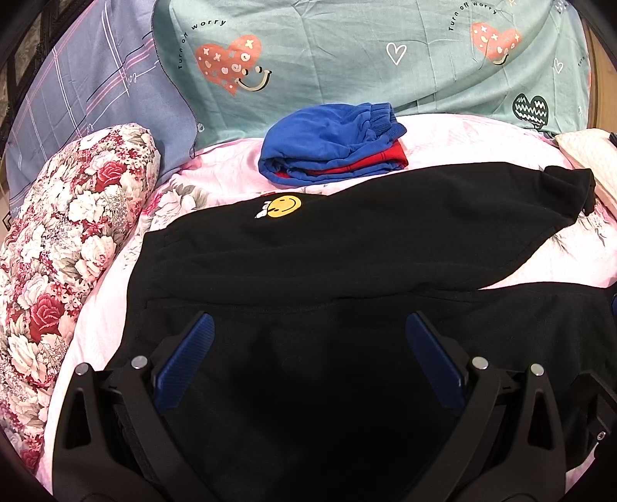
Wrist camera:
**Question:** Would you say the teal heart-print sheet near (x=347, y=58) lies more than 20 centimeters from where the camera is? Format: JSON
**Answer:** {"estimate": true}

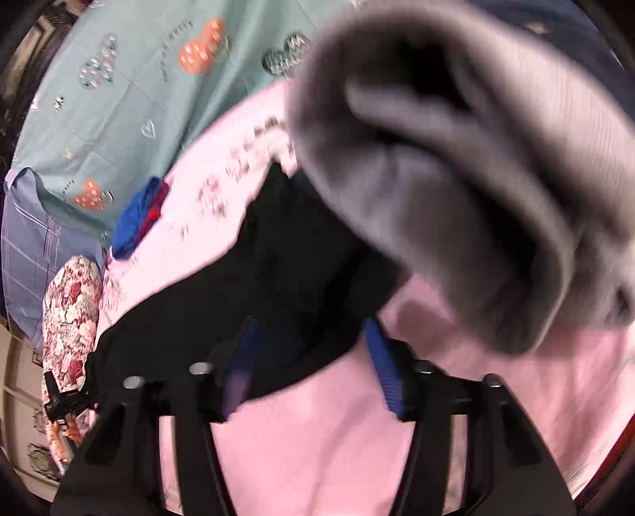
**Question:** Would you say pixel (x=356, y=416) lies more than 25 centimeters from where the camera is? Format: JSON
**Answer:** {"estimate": false}

